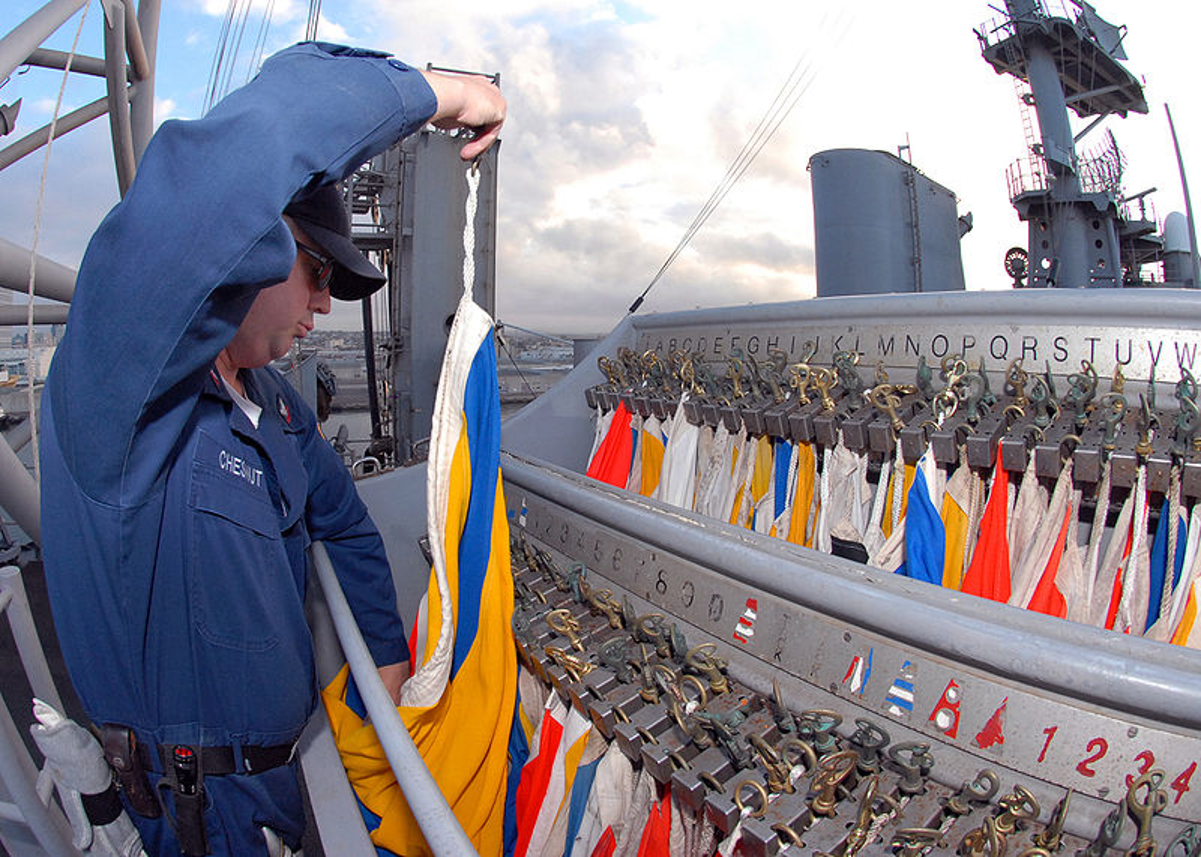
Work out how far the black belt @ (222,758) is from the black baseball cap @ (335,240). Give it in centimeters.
about 84.4 centimeters
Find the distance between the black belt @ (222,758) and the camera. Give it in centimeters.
about 134.0 centimeters
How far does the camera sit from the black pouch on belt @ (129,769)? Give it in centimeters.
about 129.9 centimeters
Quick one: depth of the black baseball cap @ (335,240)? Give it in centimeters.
about 142.2 centimeters
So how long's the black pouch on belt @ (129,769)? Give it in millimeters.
about 155 millimeters
